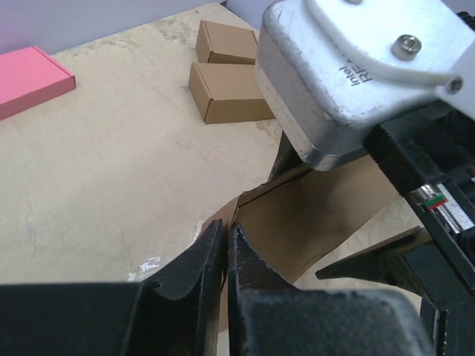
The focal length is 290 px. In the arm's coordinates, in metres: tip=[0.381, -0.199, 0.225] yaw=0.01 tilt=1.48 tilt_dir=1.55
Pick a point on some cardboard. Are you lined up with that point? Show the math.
Cardboard: at (226, 94)
Going straight down, the gripper lands at: (174, 314)
Gap right in the image ≈ 0.035 m
Gap up in the image ≈ 0.325 m
Image right, in the arm's axes = (cos(yaw), sin(yaw)) = (cos(0.01), sin(0.01)) = (1.000, 0.010)
Image up, in the arm's axes = (-sin(yaw), cos(yaw)) = (-0.010, 1.000)
Move = gap right × image right + gap up × image up = 0.035 × (1.000, 0.010) + 0.325 × (-0.010, 1.000) = (0.032, 0.325) m
New position = tip + move = (0.381, -0.199) + (0.032, 0.325) = (0.413, 0.126) m
Length of the move = √(0.032² + 0.325²) = 0.327 m
Lined up (within 0.02 m)? 0.327 ≥ 0.02, so no
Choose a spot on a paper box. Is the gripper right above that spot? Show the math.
Paper box: at (33, 78)
Going straight down, the gripper lands at: (174, 314)
Gap right in the image ≈ -0.234 m
Gap up in the image ≈ 0.281 m
Image right, in the arm's axes = (cos(yaw), sin(yaw)) = (cos(0.01), sin(0.01)) = (1.000, 0.010)
Image up, in the arm's axes = (-sin(yaw), cos(yaw)) = (-0.010, 1.000)
Move = gap right × image right + gap up × image up = -0.234 × (1.000, 0.010) + 0.281 × (-0.010, 1.000) = (-0.237, 0.279) m
New position = tip + move = (0.381, -0.199) + (-0.237, 0.279) = (0.144, 0.080) m
Length of the move = √((-0.237)² + 0.279²) = 0.366 m
Lined up (within 0.02 m)? 0.366 ≥ 0.02, so no
